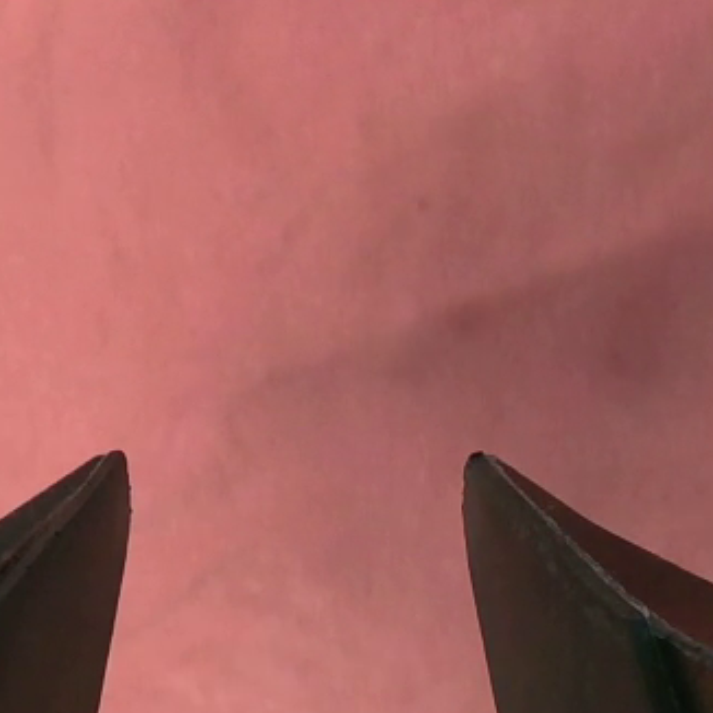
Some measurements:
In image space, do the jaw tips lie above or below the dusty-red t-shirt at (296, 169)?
Below.

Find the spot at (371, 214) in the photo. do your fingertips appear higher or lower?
Lower.

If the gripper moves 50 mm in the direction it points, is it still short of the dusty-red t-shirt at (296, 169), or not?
Yes.

